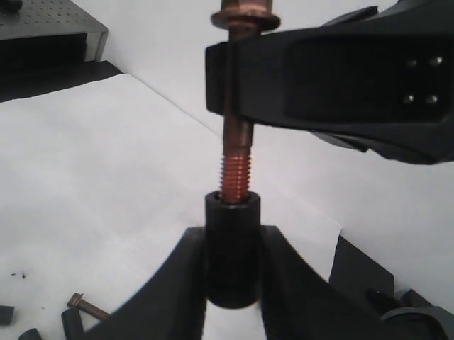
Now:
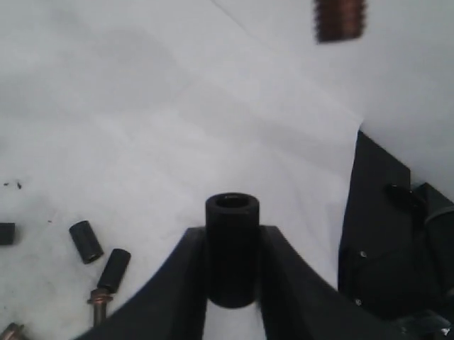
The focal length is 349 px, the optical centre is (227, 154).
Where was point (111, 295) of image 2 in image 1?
out of view
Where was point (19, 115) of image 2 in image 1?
[35, 212]
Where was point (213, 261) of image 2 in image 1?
on the gripper
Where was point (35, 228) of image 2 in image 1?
[29, 313]
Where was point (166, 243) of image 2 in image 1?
hidden
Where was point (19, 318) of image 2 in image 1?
out of view
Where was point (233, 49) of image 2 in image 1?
hidden
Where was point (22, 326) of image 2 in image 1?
out of view
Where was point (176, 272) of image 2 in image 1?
on the gripper
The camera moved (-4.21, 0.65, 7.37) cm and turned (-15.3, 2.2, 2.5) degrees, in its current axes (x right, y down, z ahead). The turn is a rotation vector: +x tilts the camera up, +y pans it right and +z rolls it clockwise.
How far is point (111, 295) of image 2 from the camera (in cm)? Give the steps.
In image 1: out of view, so can't triangulate
Depth ≈ 32.0 cm
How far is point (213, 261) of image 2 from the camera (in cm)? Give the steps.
In image 1: it moves with the camera, so can't triangulate
Depth ≈ 10.7 cm
